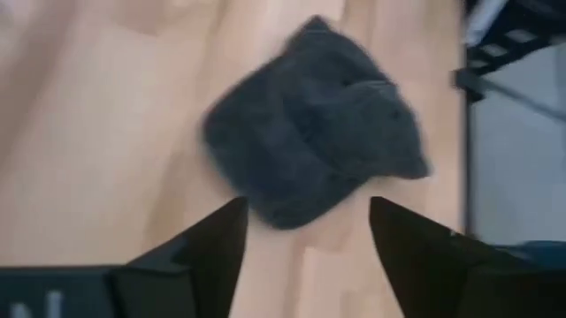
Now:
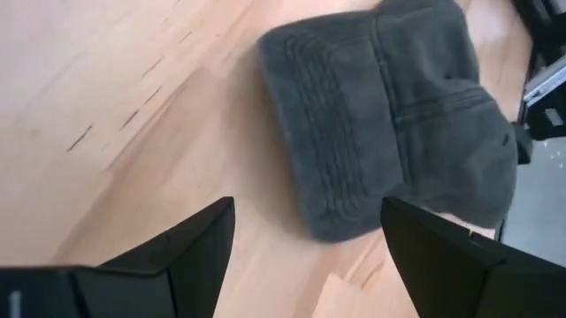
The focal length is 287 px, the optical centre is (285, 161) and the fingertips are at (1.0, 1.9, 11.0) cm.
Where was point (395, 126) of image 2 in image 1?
[304, 140]
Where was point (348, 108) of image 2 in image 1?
[266, 143]
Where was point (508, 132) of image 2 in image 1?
[395, 109]
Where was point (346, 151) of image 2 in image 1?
[274, 171]
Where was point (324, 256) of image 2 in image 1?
[298, 236]
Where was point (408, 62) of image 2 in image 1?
[298, 97]
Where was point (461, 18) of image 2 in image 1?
[340, 41]
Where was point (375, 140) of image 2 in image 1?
[294, 155]
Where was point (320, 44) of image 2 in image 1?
[237, 108]
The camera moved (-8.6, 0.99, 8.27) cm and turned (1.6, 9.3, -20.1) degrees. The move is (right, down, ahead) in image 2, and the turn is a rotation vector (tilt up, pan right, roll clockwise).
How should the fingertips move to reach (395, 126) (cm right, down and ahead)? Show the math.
In image 1: (304, 140)
Lens distortion: small
With the camera's turn undone = (304, 140) rotated by (-1.6, -9.3, 20.1) degrees = (263, 148)
Parallax in x = 263 - 395 = -132 px
Pixels from centre = 263 - 285 = -22 px
Depth = (focal length * move right - pixels from centre * move ahead) / parallax = (287 * (-8.6) - (-22) * 8.27) / (-132) = (-2468.2 - (-181.94)) / (-132) = -2286.26 / (-132) = 17.3 cm
Right of the camera = (x - centre x) * depth / focal length = (395 - 285) * 17.3 / 287 = 6.6 cm
Down from the camera = (y - centre y) * depth / focal length = (126 - 161) * 17.3 / 287 = -2.1 cm
Offset = (right, down, depth) - fingertips = (6.6, -2.1, 17.3) - (1.0, 1.9, 11.0) = (5.6, -4.0, 6.3) cm
Between the fingers? no
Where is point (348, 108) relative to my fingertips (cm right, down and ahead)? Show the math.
In image 1: (266, 143)
Lens distortion: small
With the camera's turn undone = (266, 143) rotated by (-1.6, -9.3, 20.1) degrees = (226, 137)
Parallax in x = 226 - 348 = -122 px
Pixels from centre = 226 - 285 = -59 px
Depth = (focal length * move right - pixels from centre * move ahead) / parallax = (287 * (-8.6) - (-59) * 8.27) / (-122) = (-2468.2 - (-487.93)) / (-122) = -1980.27 / (-122) = 16.2 cm
Right of the camera = (x - centre x) * depth / focal length = (348 - 285) * 16.2 / 287 = 3.6 cm
Down from the camera = (y - centre y) * depth / focal length = (108 - 161) * 16.2 / 287 = -3.0 cm
Offset = (right, down, depth) - fingertips = (3.6, -3.0, 16.2) - (1.0, 1.9, 11.0) = (2.6, -4.9, 5.2) cm
Between the fingers? no
